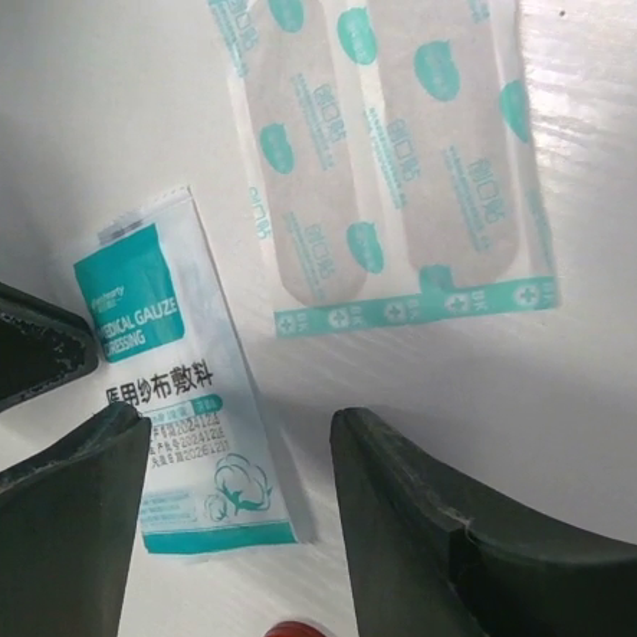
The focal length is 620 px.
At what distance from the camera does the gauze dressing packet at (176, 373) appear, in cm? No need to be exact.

18 centimetres.

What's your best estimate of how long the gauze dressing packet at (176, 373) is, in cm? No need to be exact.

10 centimetres.

